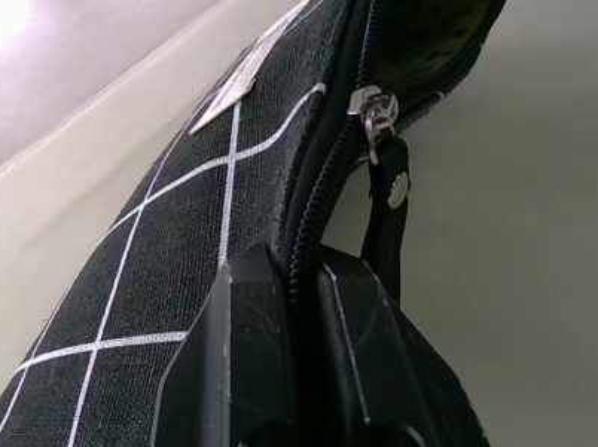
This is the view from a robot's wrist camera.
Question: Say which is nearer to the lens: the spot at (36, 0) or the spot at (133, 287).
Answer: the spot at (133, 287)

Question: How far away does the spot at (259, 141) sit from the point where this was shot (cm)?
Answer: 13.0 cm

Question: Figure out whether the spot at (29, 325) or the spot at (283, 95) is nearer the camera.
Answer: the spot at (283, 95)

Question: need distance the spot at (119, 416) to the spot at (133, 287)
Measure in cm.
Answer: 3.2 cm

